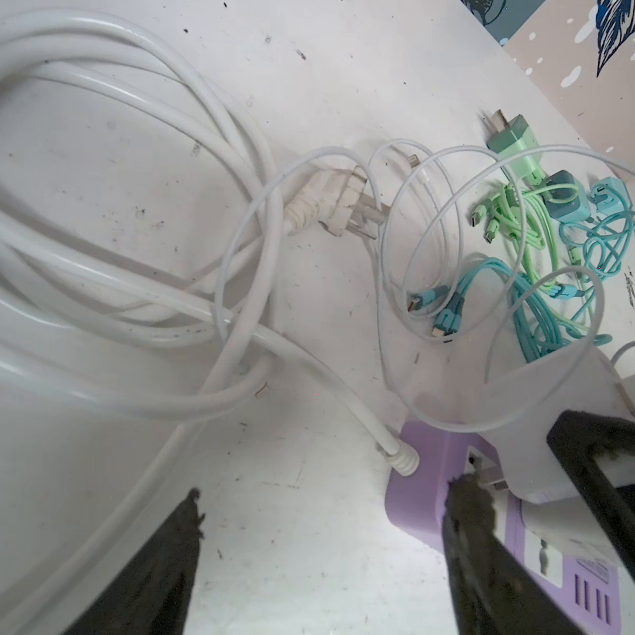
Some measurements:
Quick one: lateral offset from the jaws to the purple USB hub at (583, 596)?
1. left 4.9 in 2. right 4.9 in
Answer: 2
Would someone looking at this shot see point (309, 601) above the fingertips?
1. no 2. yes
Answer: 1
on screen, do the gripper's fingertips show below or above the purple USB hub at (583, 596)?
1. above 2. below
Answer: 1
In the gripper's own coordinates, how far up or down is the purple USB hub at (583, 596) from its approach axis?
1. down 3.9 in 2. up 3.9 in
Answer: 1
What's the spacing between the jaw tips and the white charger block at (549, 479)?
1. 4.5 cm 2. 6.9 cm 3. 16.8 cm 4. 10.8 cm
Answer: 4
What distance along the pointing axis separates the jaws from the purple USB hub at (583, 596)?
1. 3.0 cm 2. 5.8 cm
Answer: 1
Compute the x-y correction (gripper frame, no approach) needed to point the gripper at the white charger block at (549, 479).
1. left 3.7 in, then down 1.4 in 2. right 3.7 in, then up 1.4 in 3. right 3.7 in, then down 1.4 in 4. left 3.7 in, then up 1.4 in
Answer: 3
